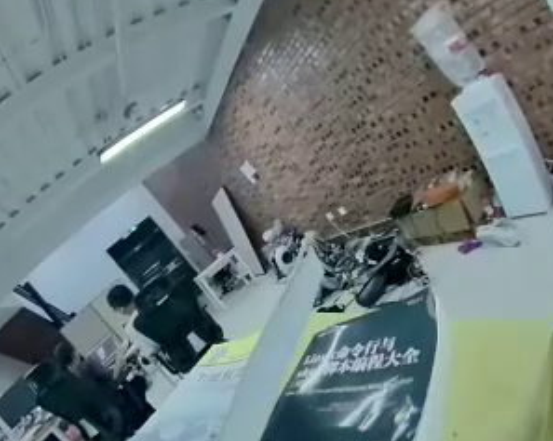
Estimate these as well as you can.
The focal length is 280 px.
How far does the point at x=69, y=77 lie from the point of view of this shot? About 1.927 metres.
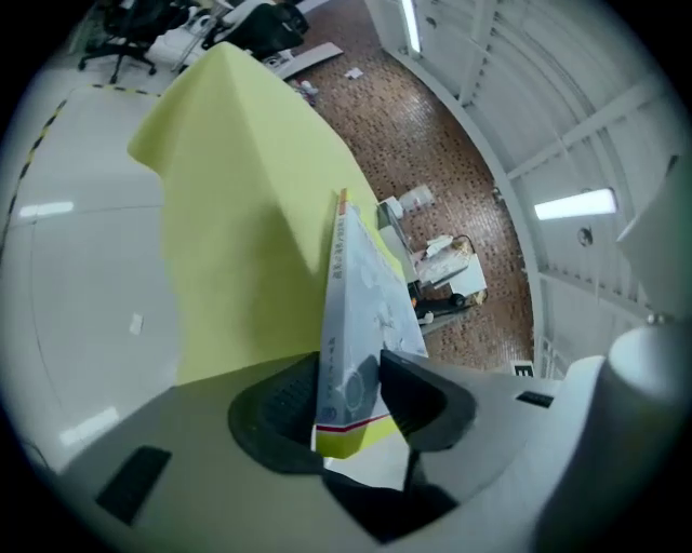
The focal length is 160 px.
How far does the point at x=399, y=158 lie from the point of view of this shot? About 2.288 metres.
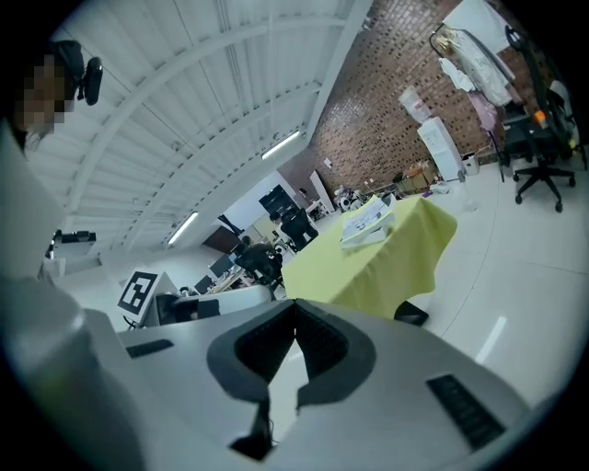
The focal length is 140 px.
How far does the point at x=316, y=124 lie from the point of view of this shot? About 3.243 metres.
